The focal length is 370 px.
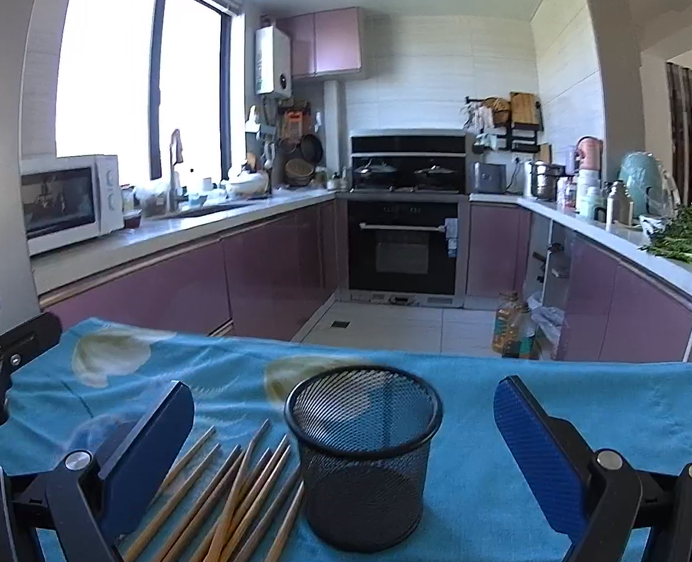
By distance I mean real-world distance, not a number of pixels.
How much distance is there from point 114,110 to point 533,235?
229.2cm

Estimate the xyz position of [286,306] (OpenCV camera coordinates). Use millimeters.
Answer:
(-296, 127, 1821)

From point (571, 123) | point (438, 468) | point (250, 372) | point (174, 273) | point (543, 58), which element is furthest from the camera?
point (543, 58)

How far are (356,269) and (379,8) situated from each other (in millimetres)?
2070

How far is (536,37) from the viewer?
2162 millimetres

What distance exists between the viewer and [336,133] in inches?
110.87

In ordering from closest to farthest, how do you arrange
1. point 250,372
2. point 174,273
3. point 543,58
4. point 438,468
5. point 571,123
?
point 438,468
point 250,372
point 174,273
point 571,123
point 543,58

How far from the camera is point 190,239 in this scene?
3.497 feet

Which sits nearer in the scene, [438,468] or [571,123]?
[438,468]

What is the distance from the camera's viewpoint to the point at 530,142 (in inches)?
97.50

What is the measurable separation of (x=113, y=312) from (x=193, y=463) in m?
0.65

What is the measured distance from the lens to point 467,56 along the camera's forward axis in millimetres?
2438

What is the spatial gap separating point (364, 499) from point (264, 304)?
1.46 m

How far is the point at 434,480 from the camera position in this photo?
0.24m

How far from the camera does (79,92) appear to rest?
3.682 ft

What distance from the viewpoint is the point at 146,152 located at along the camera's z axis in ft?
5.32

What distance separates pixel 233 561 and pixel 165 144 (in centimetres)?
204.7

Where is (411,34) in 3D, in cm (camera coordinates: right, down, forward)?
(53.8, -200.0, 248.6)

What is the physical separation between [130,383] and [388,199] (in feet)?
7.22

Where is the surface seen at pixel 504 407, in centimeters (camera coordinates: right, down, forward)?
(5.0, 4.0, 10.3)

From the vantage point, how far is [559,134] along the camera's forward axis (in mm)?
2063

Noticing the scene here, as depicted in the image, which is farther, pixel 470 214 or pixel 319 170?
pixel 319 170

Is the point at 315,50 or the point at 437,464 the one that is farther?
the point at 315,50
